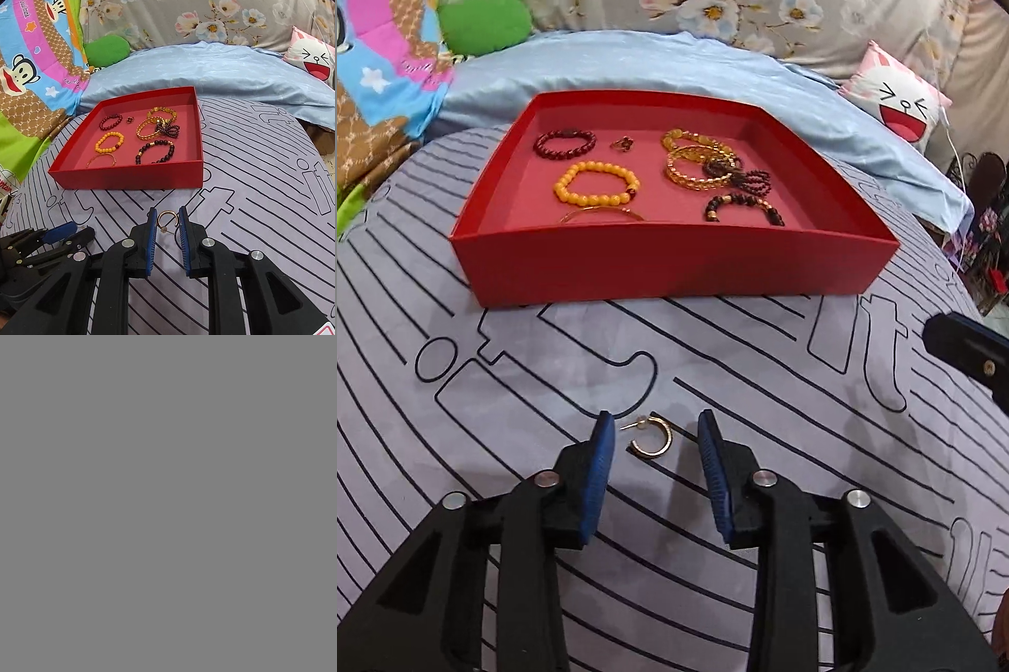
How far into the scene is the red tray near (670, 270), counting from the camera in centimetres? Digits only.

14.5

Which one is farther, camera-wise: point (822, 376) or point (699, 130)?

point (699, 130)

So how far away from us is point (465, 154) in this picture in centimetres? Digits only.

23.5

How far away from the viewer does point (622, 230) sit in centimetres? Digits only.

11.9

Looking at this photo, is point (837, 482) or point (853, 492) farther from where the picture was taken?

point (837, 482)

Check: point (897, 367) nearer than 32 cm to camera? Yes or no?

Yes

